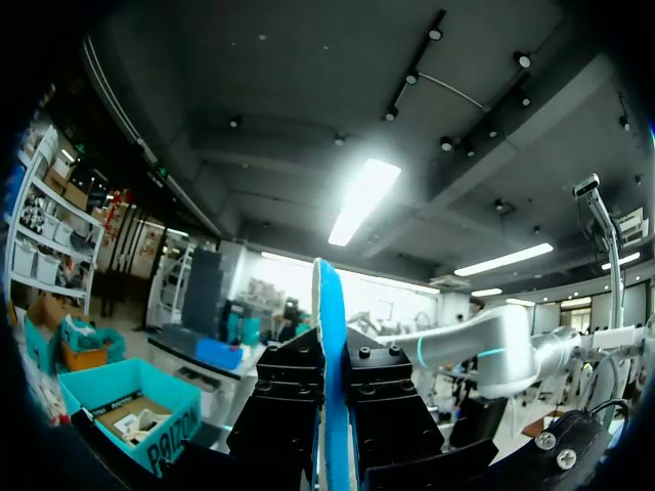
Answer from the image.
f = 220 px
**Question:** How far is the spot at (302, 276) from me, looking through this camera, in cm?
**Answer:** 474

**Question:** camera to the spot at (504, 243) distance pls
Use cm.
**Answer:** 282

**Question:** Now find how far the spot at (397, 248) is from the spot at (420, 187). Use cm.
**Answer:** 195

**Question:** Work out how far the spot at (217, 100) is from the camera's viewpoint. Use cm.
**Answer:** 173

**Question:** Which is closer: the spot at (420, 187), the spot at (397, 248)?
**Answer:** spot at (420, 187)

**Question:** Could you work out the distance between the spot at (428, 215) and the spot at (504, 243), in cm?
**Answer:** 167

**Question:** The spot at (230, 153) — depth, in cm?
**Answer:** 231

